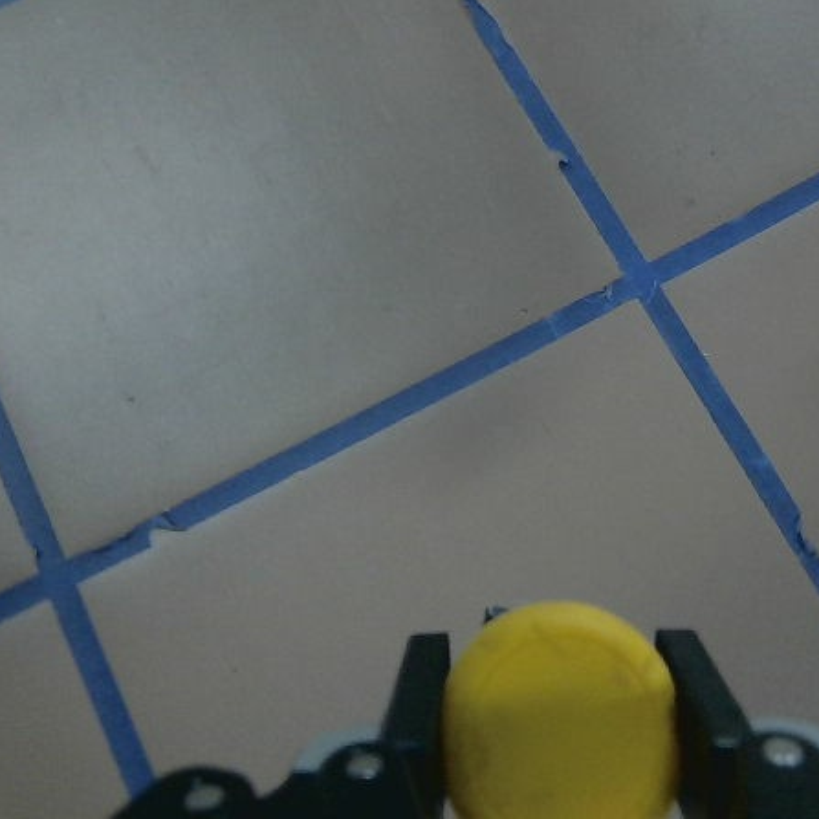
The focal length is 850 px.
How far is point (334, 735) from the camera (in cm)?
29.1
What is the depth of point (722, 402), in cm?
31.7
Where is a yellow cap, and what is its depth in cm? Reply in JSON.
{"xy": [559, 704], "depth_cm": 13.6}
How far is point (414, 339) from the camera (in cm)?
32.4
